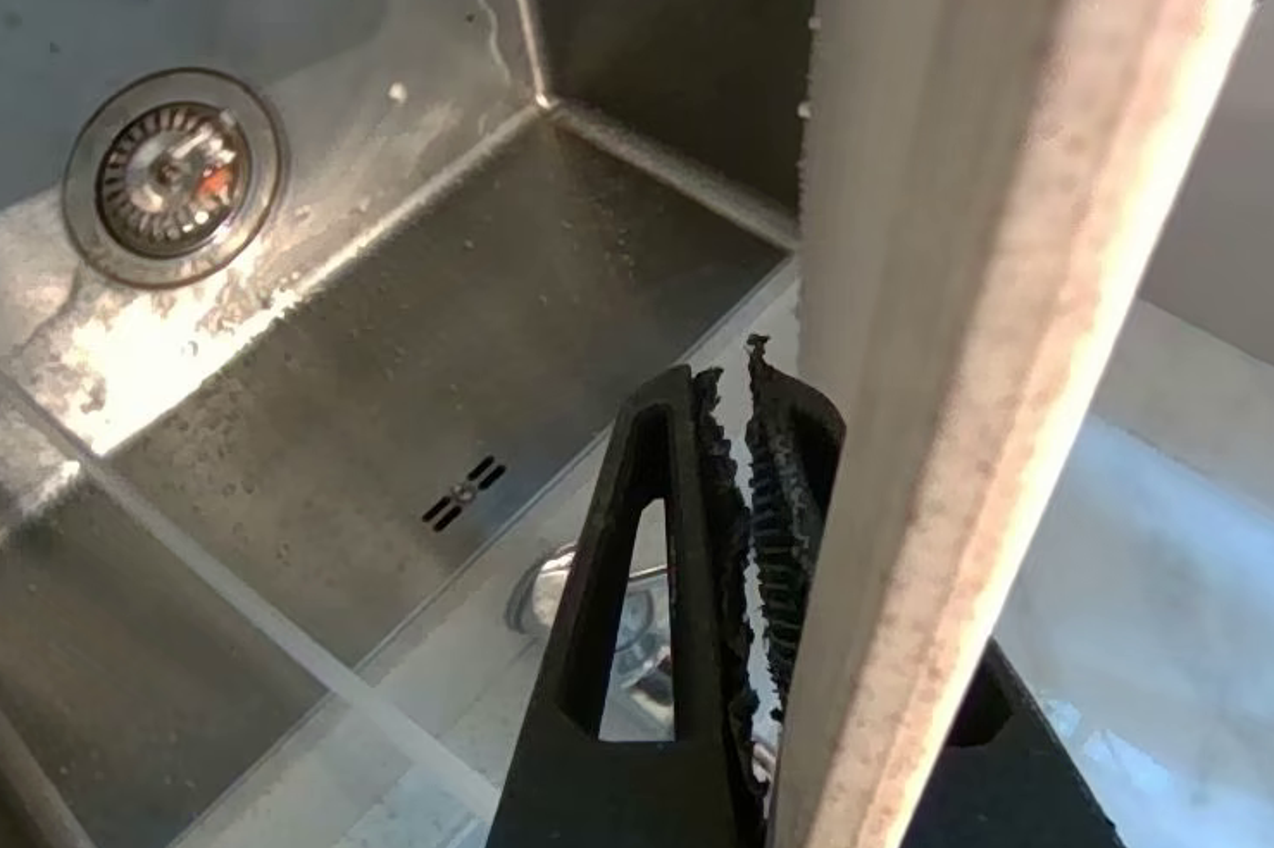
Input: Determine the physical width of the round drain at (x=173, y=161). Give it in cm. Number only.
Output: 11.6
Input: Along the viewing direction, how far away is the round drain at (x=173, y=161)? Give it in cm. Number only.
Output: 54.5
